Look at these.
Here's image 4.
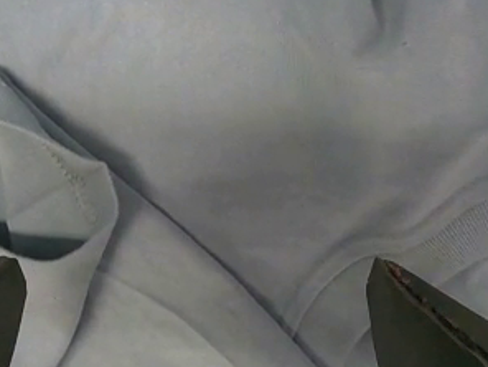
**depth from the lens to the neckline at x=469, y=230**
Approx. 8.4 in

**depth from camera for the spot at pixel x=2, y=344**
Approx. 5.3 in

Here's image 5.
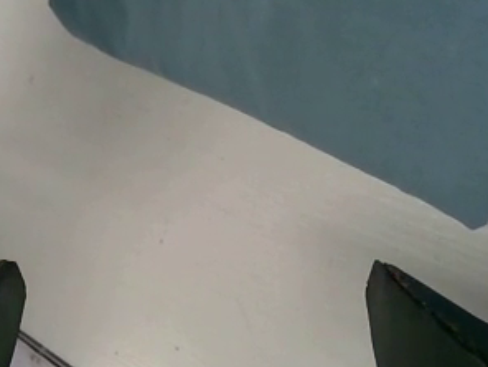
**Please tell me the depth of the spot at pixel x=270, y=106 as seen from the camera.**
Approx. 11.7 in

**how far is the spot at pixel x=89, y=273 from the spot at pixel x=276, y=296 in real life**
Approx. 6.0 in

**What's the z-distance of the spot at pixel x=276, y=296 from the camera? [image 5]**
Approx. 13.5 in

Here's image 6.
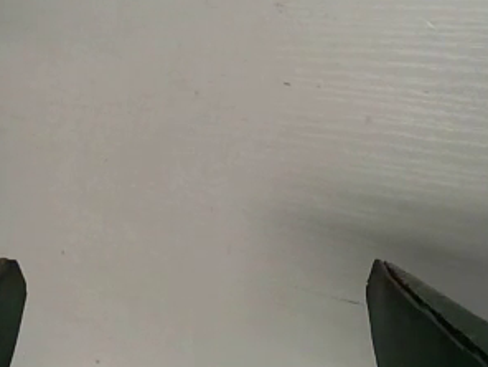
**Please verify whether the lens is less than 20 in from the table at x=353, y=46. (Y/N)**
Y

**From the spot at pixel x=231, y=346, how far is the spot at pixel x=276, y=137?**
Approx. 4.4 in

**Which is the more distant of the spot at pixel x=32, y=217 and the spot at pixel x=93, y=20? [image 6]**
The spot at pixel x=32, y=217

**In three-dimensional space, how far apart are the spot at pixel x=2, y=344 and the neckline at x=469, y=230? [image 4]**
Approx. 5.9 in

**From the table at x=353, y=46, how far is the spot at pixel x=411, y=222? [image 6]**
Approx. 2.8 in

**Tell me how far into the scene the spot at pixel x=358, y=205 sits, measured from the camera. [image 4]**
Approx. 8.5 in

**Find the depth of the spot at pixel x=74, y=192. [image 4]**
Approx. 8.6 in

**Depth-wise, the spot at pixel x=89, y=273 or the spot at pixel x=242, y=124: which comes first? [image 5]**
The spot at pixel x=242, y=124

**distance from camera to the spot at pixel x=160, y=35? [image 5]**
Approx. 12.9 in

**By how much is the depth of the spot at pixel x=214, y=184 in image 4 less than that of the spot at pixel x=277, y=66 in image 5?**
2.7 in

